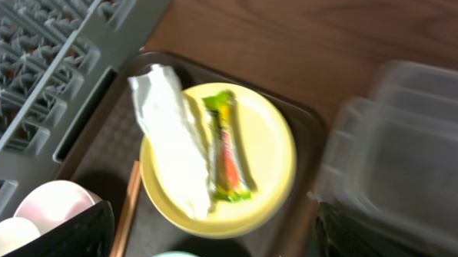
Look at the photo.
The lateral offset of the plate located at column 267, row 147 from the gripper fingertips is 68 millimetres to the right.
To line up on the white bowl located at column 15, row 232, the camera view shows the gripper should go down.
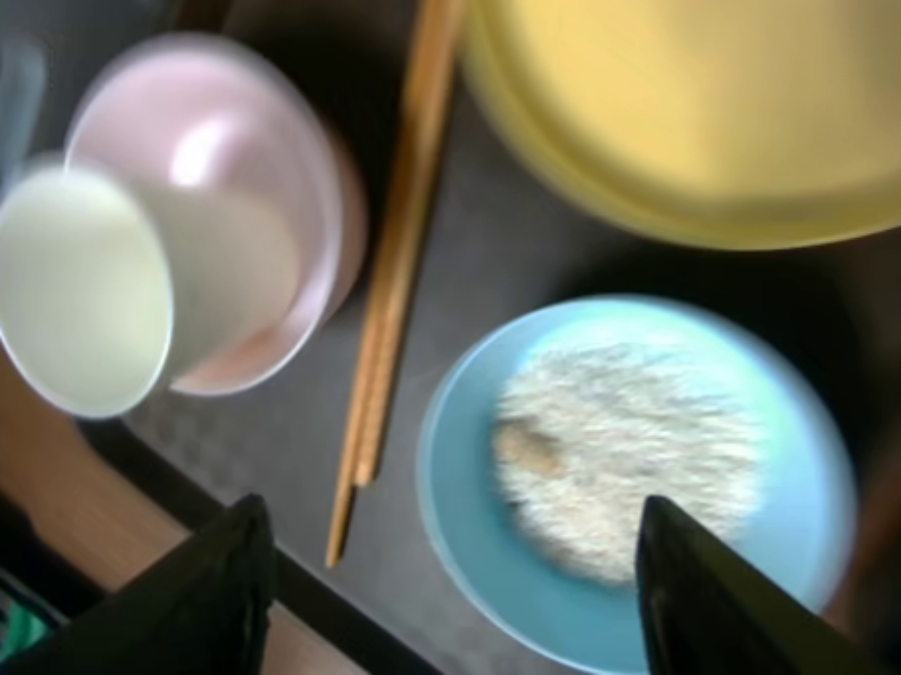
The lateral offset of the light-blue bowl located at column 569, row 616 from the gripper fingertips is 43 millimetres to the right.
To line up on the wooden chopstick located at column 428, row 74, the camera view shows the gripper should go up.
